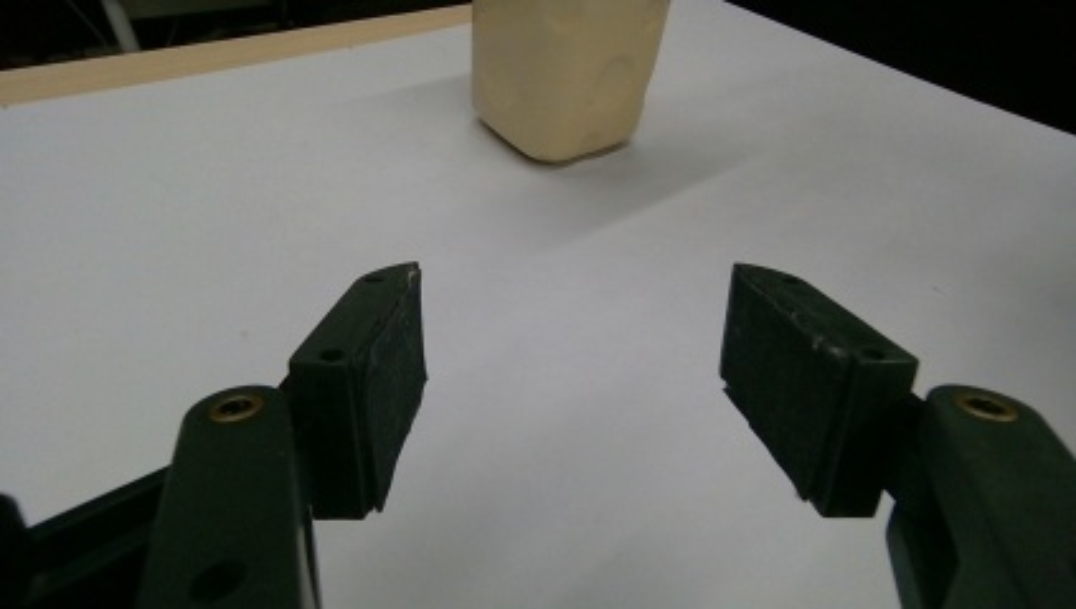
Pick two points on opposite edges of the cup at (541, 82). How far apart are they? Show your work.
True size ≈ 9.6 cm
Endpoints: (473, 82), (648, 82)
Size in pixels = 648 - 473 = 175 px
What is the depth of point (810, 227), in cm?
29.5
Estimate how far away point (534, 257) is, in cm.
25.4
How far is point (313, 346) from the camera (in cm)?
7.7
